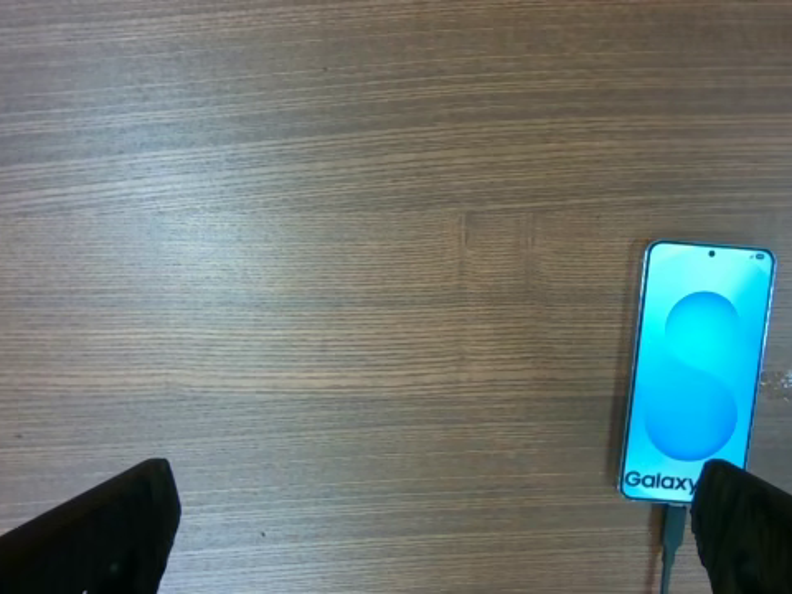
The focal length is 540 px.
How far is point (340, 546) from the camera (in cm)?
30.8
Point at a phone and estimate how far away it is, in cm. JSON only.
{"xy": [707, 281], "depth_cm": 28.6}
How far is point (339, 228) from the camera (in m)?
0.290
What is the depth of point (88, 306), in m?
0.294
